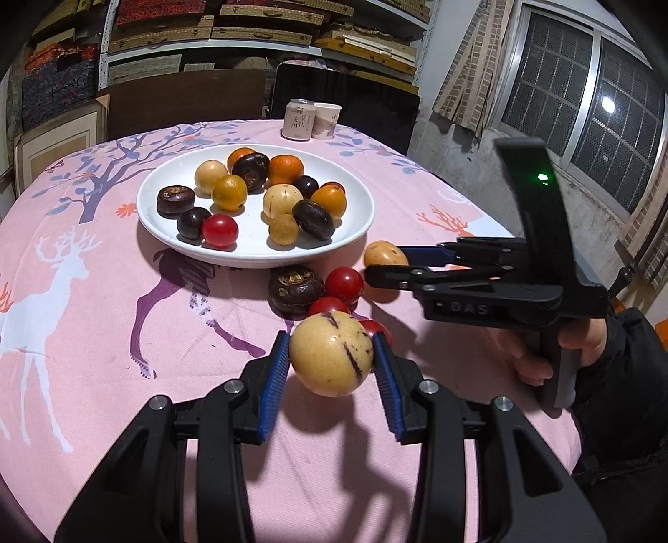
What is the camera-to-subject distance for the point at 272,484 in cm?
9.9

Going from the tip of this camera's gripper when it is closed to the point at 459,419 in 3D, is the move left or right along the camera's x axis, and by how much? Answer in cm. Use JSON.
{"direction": "right", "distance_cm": 3.6}

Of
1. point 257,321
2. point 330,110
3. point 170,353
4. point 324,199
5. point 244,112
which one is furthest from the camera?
point 244,112

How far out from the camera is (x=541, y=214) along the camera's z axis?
3.81 inches

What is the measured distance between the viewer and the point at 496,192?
123.0cm

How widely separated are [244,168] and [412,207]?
0.796 ft

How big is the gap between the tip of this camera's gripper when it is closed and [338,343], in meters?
0.03

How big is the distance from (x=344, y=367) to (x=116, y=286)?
19.1 centimetres

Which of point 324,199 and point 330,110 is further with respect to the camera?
point 330,110

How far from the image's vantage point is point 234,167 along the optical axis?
0.26 metres

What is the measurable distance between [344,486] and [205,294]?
0.16 metres

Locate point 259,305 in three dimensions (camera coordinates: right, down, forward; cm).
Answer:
(-5.2, 2.2, 18.4)

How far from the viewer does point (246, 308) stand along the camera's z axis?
0.18 meters

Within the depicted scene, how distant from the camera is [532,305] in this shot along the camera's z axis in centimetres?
10.0

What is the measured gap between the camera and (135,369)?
0.395 ft

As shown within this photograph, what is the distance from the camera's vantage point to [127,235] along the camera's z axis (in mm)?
196

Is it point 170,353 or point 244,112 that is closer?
point 170,353

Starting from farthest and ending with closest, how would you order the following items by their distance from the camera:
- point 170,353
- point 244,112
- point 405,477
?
point 244,112 → point 170,353 → point 405,477

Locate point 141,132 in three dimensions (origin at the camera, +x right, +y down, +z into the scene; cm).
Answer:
(-91.9, -69.4, 84.8)

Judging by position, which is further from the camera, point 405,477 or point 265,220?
point 265,220

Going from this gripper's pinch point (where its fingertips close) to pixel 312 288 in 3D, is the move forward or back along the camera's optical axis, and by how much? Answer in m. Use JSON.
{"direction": "forward", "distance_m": 0.050}

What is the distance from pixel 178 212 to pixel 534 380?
0.35 meters

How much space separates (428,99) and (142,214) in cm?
186.4

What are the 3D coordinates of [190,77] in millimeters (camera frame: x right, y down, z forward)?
(-671, -945, 815)

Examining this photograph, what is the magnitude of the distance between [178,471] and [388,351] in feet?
0.29

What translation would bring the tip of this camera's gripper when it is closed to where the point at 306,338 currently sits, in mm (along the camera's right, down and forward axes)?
(-10, -9, -26)

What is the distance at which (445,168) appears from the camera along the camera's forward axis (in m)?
1.48
